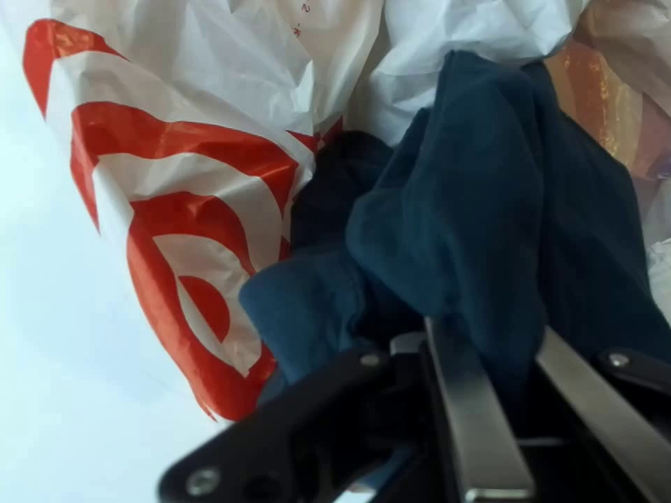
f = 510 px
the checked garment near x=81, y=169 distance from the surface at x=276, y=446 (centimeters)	No checked garment in this image.
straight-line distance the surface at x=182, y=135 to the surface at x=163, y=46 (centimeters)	4.4
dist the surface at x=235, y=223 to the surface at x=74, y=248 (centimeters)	15.5
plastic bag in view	Yes.
